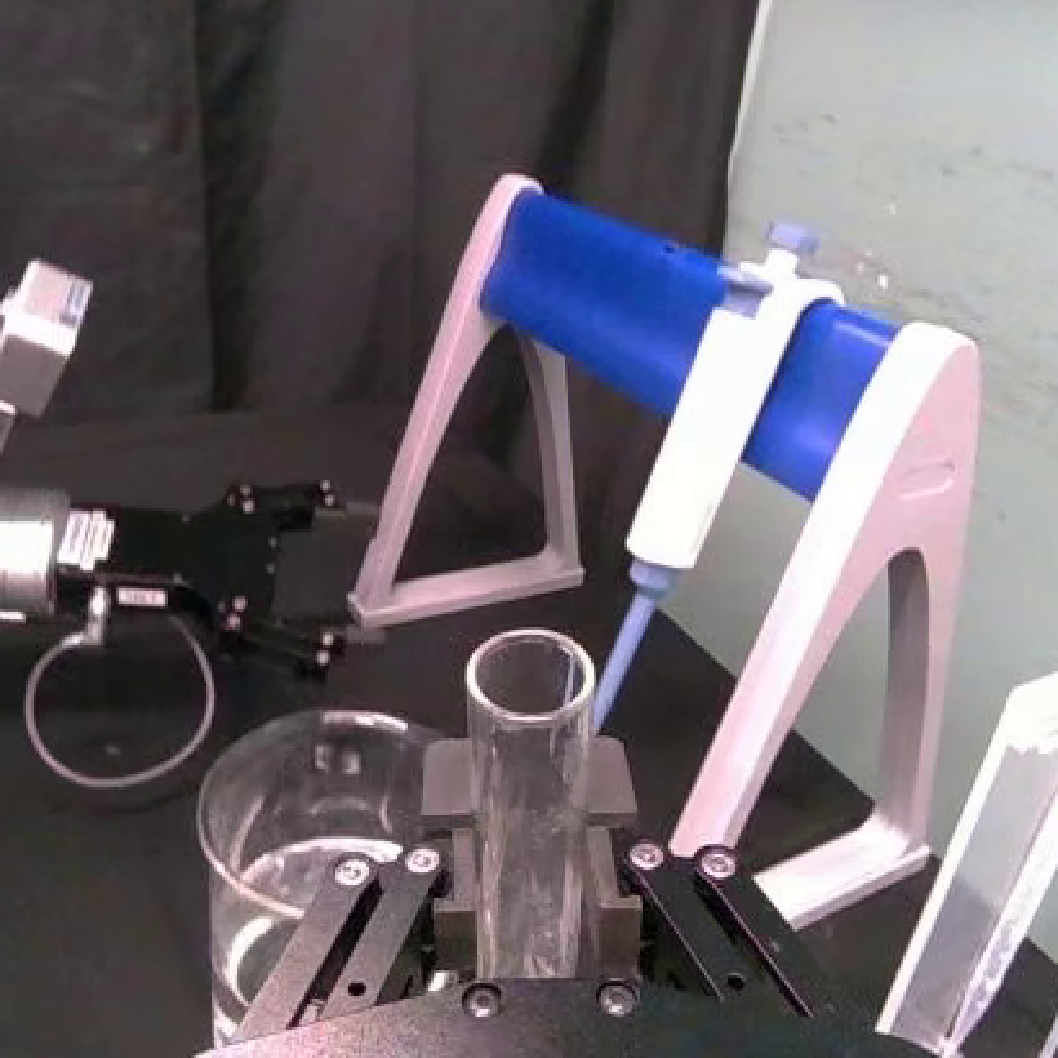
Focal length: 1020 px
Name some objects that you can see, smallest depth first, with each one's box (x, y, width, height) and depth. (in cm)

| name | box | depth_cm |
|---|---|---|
| clear glass beaker | [196, 710, 243, 333] | 37.5 |
| blue white pipette stand | [348, 175, 630, 749] | 38.0 |

